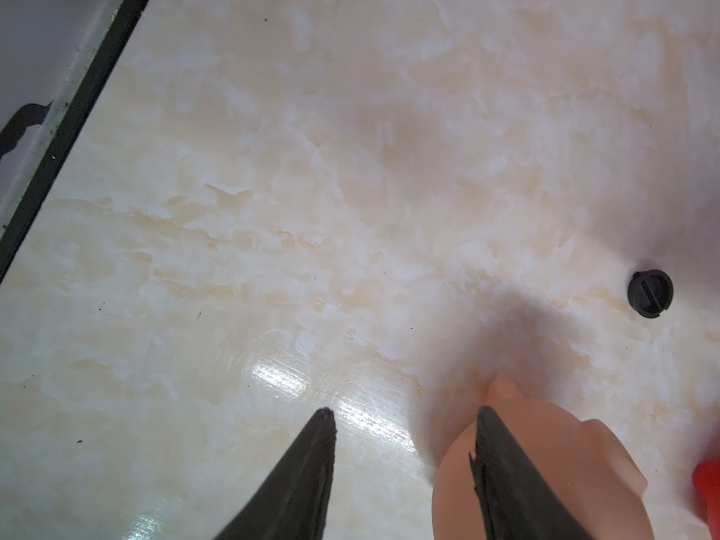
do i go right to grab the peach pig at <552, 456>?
yep
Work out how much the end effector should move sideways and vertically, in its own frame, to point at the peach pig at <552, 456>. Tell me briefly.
Shift 76 mm to the right and 65 mm down.
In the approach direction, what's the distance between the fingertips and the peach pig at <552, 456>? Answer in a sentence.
Along the tool axis, the peach pig at <552, 456> sits beyond the tool tip by 32 mm.
